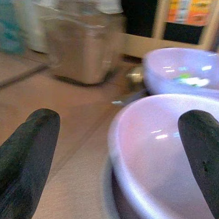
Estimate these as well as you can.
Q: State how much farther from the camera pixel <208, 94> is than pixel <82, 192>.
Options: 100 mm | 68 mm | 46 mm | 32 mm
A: 32 mm
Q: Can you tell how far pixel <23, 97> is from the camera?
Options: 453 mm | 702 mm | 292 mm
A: 292 mm
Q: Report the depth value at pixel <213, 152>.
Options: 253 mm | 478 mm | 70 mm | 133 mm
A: 70 mm
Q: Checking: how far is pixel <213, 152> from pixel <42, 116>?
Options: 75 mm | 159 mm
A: 75 mm
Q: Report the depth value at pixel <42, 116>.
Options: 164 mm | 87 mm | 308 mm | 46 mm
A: 87 mm
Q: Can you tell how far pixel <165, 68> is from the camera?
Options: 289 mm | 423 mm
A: 289 mm
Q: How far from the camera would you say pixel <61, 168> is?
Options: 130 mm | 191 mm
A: 191 mm
